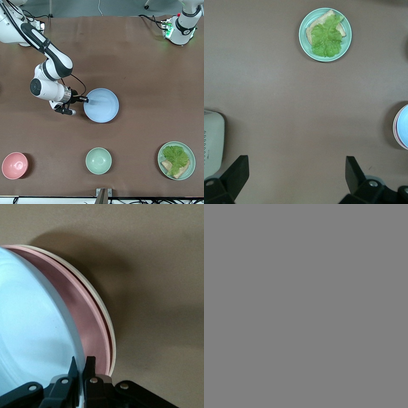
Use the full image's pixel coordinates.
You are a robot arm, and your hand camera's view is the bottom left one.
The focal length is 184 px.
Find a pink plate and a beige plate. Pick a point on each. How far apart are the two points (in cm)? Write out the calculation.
Pink plate: pixel (80, 308), depth ≈ 17.1 cm
Beige plate: pixel (104, 314), depth ≈ 16.9 cm
Offset in the image plane ≈ 2.3 cm
Depth offset = 17.1 - 16.9 = 0.2 cm
Straight-line distance = sqrt(offset in the image plane^2 + depth offset^2) = sqrt(2.3^2 + 0.2^2) = 2.3 cm
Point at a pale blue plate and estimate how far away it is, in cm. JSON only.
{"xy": [13, 322], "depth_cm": 22.3}
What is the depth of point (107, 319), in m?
0.170
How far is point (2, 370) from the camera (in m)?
0.240
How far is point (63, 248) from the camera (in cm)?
19.6
